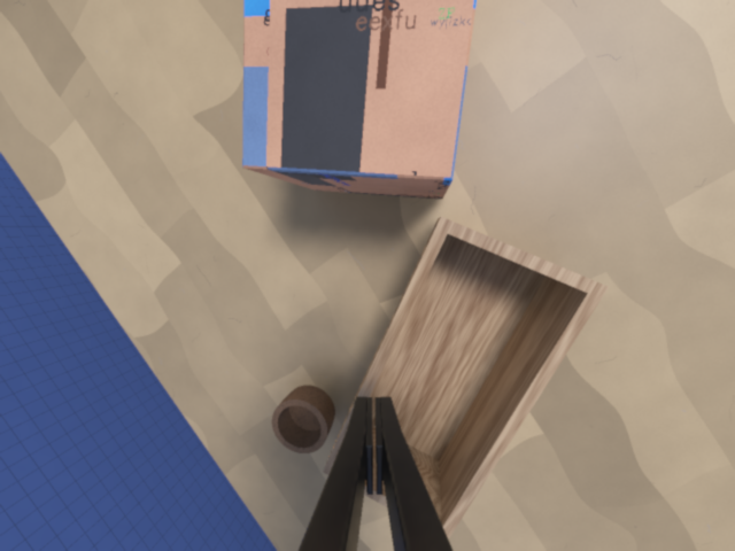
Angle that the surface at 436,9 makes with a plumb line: 90 deg
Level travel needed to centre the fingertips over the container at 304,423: 8.3 cm
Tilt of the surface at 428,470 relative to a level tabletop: 90 deg
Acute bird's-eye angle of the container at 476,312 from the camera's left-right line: 67 deg
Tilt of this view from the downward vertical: 15 deg
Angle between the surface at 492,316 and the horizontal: 0 deg
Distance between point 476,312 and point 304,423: 13.9 cm
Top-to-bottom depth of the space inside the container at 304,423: 1.6 cm
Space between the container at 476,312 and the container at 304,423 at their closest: 0.7 cm
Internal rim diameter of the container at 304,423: 3.0 cm
